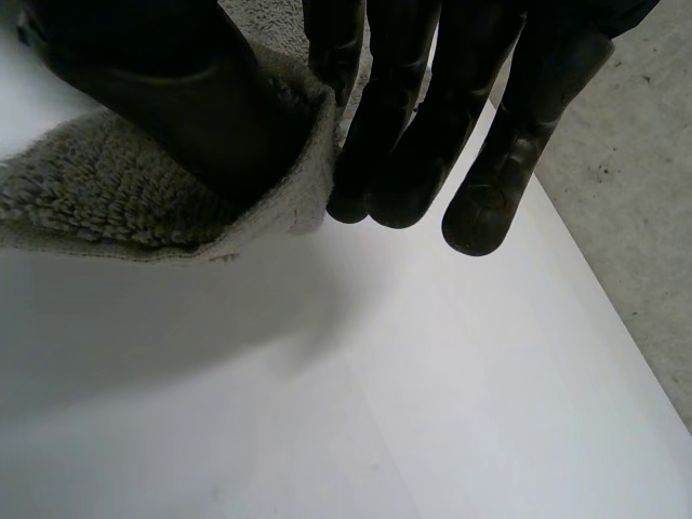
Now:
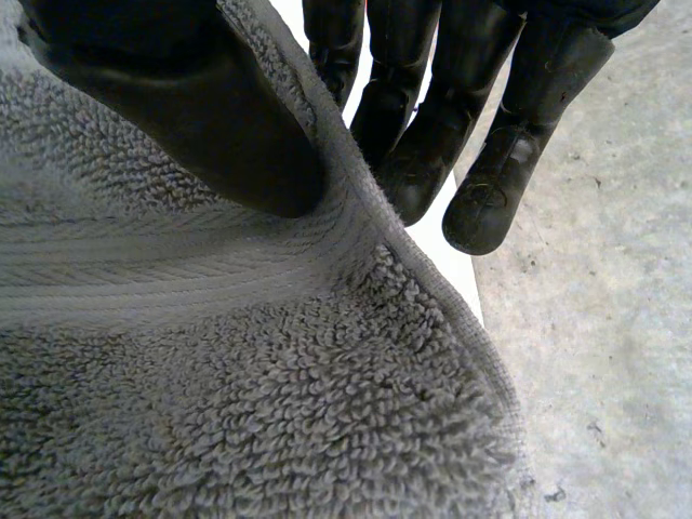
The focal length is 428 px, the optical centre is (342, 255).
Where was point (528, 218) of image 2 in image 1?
[588, 134]
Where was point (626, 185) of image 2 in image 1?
[676, 71]
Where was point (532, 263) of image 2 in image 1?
[605, 171]
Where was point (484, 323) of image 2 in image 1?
[574, 244]
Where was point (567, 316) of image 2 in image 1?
[655, 207]
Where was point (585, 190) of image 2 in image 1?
[637, 89]
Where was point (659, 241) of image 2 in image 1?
out of view
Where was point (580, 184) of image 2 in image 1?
[629, 86]
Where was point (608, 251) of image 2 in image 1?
[676, 136]
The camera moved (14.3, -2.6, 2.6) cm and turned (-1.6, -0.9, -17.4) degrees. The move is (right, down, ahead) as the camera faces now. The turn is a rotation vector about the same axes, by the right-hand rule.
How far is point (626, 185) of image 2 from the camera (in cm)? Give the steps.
Match in image 1: (676, 71)
Lens distortion: small
Without the rotation = (676, 71) rotated by (1.6, 0.9, 17.4) degrees = (733, 167)
Disparity in x = 733 - 626 = 107 px
Pixels from centre = 733 - 342 = 391 px
Depth = (focal length * move right - pixels from centre * move ahead) / disparity = (428 * 14.3 - 391 * 2.6) / 107 = (6120.4 - 1016.6) / 107 = 5103.8 / 107 = 47.7 cm
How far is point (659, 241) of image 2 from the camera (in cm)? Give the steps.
Match in image 1: out of view, so can't triangulate
Depth ≈ 45.2 cm
